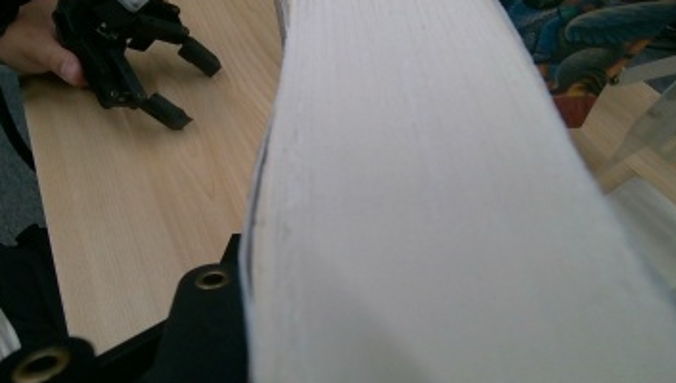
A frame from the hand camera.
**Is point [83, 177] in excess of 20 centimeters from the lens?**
Yes.

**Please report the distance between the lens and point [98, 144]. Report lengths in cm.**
36.4 centimeters.

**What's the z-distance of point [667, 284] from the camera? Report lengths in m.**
0.331 meters from the camera.

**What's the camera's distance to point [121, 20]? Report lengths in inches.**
Approximately 12.4 inches.

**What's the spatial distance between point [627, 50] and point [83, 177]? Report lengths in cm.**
Roughly 46.7 centimeters.

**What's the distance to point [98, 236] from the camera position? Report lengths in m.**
Looks like 0.316 meters.

